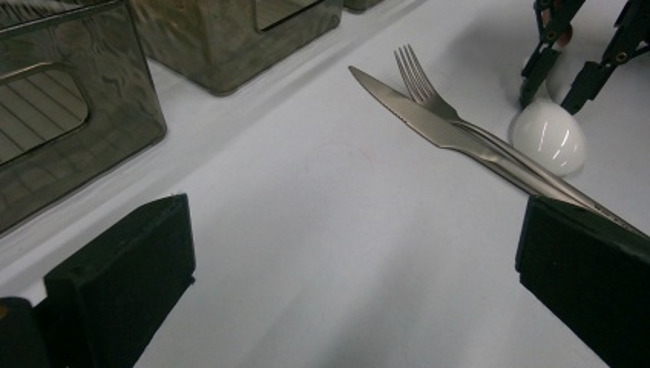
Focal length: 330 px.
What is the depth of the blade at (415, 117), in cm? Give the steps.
Physical size ≈ 9.7 cm
Endpoints: (362, 85), (481, 157)
Size in pixels = √((481 − 362)² + (157 − 85)²) = 139 px
Distance = focal length × physical size ÷ size in pixels = 330 × 9.7 ÷ 139 = 23.0 cm
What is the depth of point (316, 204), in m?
0.176
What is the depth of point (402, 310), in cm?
14.6
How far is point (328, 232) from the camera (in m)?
0.166
